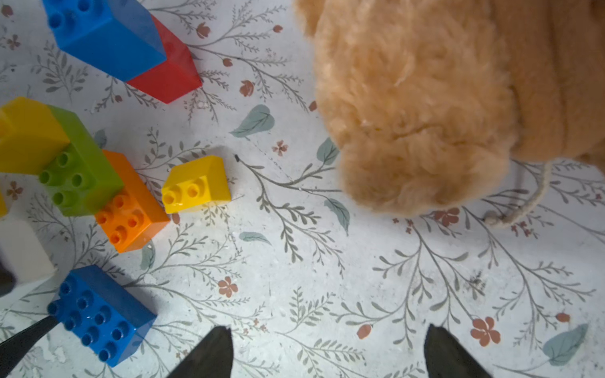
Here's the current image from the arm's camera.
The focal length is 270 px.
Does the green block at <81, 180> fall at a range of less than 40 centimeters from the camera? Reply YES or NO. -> YES.
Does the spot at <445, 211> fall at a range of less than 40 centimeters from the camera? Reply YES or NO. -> YES.
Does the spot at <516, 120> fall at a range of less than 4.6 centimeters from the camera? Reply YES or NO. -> NO.
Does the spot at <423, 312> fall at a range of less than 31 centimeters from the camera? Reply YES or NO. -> YES.
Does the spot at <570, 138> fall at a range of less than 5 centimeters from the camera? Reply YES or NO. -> NO.
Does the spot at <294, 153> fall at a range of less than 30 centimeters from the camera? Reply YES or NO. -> YES.
